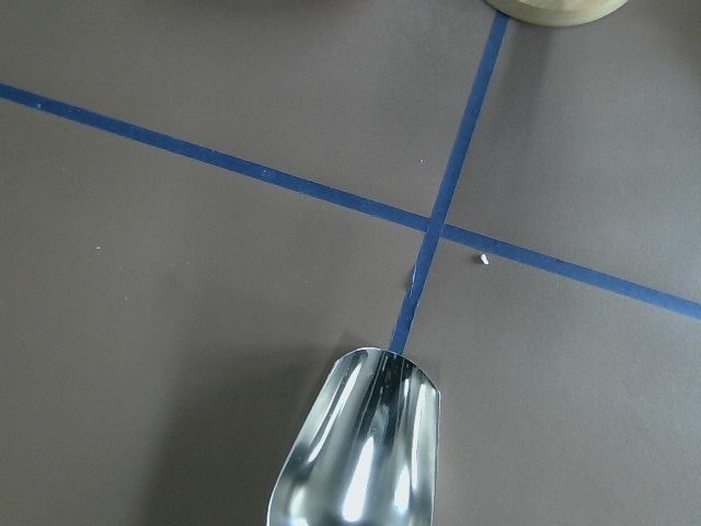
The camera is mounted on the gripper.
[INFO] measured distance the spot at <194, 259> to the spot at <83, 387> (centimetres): 11.4
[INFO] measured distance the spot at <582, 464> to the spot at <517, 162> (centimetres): 20.7
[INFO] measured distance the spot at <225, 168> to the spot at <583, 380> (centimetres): 28.2
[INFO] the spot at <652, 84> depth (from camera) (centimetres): 35.0
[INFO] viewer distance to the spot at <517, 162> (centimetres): 34.8
